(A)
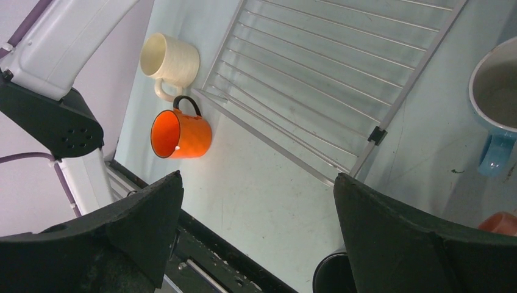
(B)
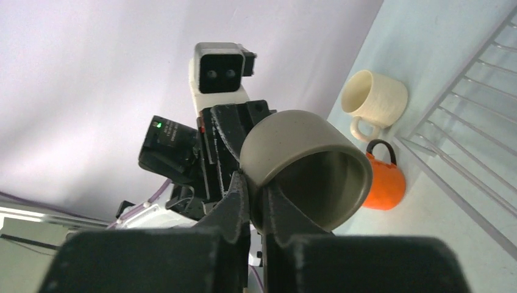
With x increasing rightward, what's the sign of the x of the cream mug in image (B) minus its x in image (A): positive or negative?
Positive.
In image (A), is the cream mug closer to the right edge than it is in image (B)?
No.
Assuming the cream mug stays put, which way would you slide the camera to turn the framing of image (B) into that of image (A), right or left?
Right.
